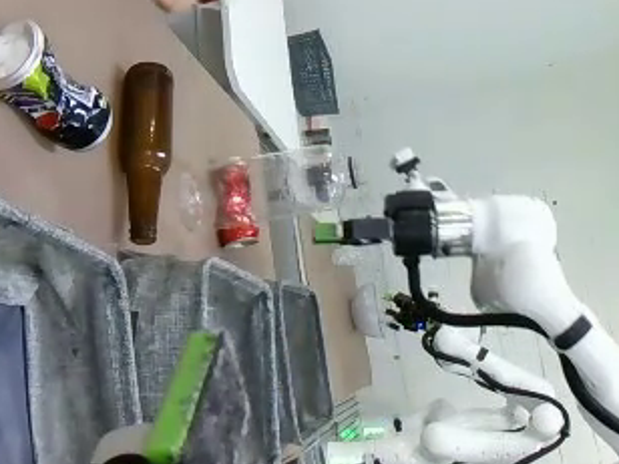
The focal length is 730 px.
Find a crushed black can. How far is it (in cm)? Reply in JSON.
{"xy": [43, 89], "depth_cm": 47.1}
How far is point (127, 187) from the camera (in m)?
0.674
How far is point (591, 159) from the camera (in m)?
3.769
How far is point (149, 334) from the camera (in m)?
0.530
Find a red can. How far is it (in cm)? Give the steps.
Pixel: (236, 205)
Edges: (227, 164), (240, 245)
Apparent size = sqrt((240 - 227)^2 + (245 - 164)^2) = 82 px
Real size ≈ 11.9 cm
Distance = focal length * real size / apparent size = 730 * 11.9 / 82 = 105.9 cm
